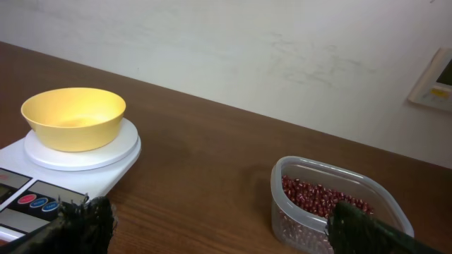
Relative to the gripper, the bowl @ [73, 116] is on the left.
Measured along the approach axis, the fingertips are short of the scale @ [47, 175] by 0.151 m.
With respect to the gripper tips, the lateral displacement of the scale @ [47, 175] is 0.214 m to the left.
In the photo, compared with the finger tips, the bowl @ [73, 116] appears higher.
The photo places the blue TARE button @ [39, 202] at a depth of 0.246 m.
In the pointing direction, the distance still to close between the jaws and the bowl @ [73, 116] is 0.252 m.
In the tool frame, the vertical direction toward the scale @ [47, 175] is down.
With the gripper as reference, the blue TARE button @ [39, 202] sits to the left.
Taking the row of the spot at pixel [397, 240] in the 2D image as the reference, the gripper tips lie above it.
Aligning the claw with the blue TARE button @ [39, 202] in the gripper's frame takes 0.201 m to the left and 0.106 m down.
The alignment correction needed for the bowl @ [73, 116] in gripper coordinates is 0.235 m to the left and 0.059 m down.
